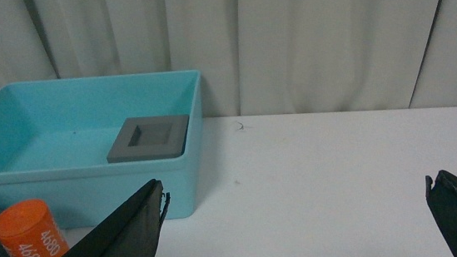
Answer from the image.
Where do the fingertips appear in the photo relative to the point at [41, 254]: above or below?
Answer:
The fingertips appear above the point at [41, 254] in the photo.
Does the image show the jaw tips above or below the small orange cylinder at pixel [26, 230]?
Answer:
The jaw tips appear above the small orange cylinder at pixel [26, 230] in the image.
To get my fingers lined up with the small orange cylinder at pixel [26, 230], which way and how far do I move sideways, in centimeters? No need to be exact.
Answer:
Just about 23 centimeters to the left.
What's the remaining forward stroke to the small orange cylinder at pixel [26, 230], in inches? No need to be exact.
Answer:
Roughly 5 inches.
